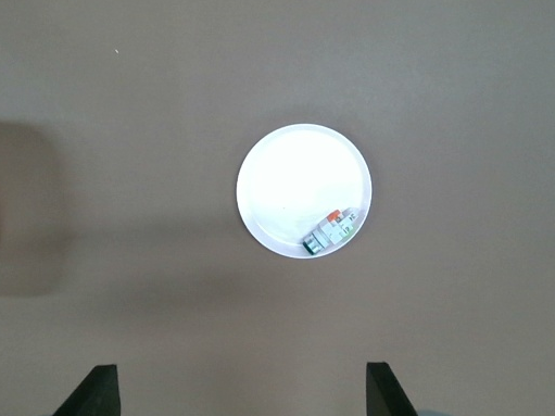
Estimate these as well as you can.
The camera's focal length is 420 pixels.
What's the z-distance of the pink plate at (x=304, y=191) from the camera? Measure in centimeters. 59.3 cm.
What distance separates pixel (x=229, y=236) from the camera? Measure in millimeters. 607 mm.
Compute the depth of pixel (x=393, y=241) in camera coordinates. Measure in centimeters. 60.5 cm.
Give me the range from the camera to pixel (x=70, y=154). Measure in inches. 23.3 in.
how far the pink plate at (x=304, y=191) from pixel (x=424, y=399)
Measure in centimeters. 37.1 cm.
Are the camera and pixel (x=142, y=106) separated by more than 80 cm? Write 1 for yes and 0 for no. 0
